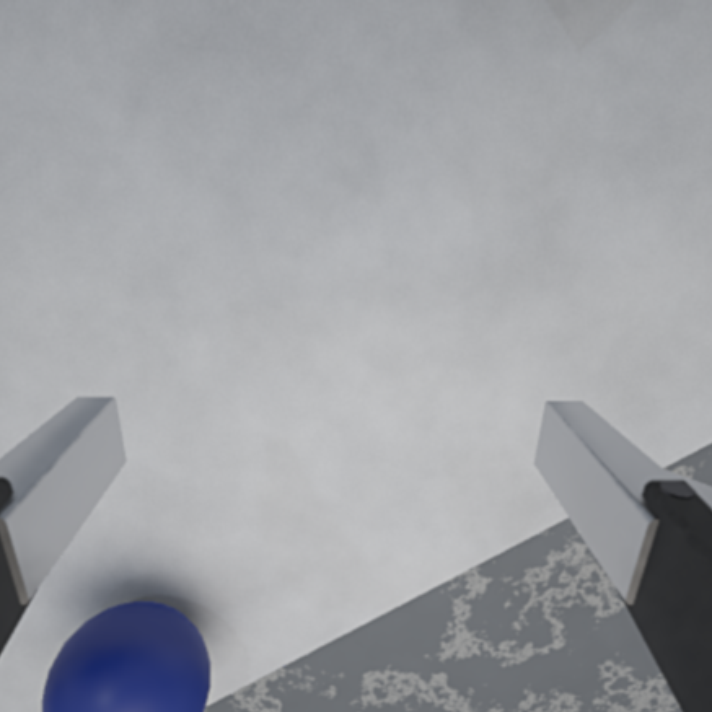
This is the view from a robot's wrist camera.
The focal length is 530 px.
What forward advance puts the fingertips level with the ball? A rough figure will do.
Answer:
3 cm.
Gripper-frame vertical error to pixel x=212, y=82? A rough figure will do.
Answer:
Up: 8 cm.
If we only count the gripper's forward direction, how far is pixel x=212, y=82 from the fingertips? A rough figure will do.
Answer:
9 cm.
